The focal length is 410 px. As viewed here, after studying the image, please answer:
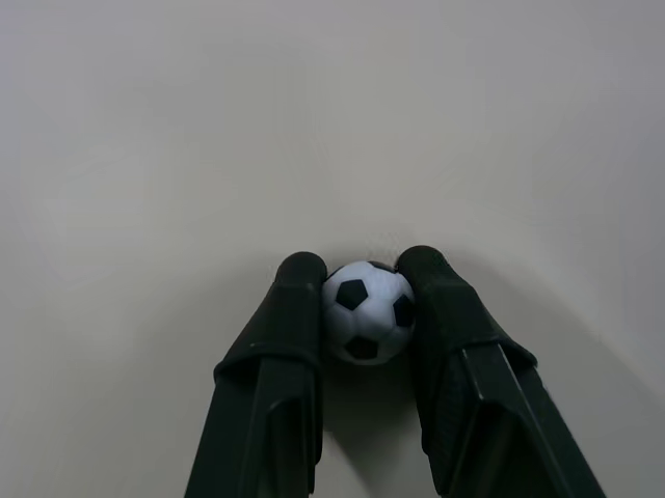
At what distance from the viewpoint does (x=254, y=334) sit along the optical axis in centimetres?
6.5

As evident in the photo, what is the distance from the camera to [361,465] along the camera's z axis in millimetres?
80

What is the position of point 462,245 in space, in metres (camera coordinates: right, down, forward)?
(0.034, -0.001, 0.107)

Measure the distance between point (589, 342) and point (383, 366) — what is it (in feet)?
0.159

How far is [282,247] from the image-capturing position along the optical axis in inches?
4.19

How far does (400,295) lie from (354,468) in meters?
0.035

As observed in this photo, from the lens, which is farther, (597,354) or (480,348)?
(597,354)

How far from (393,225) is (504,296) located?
33mm

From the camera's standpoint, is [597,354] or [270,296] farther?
[597,354]

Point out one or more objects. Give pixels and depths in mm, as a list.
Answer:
- ball [369,309]: 76 mm

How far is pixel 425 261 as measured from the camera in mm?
84

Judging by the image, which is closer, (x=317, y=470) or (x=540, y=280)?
(x=317, y=470)

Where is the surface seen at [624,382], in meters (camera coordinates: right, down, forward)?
(0.065, 0.029, 0.089)

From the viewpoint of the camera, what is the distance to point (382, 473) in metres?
0.079

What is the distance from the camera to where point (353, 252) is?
0.346ft

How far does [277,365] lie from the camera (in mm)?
61

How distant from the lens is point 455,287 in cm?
7.1

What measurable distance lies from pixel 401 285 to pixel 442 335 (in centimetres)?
1.8
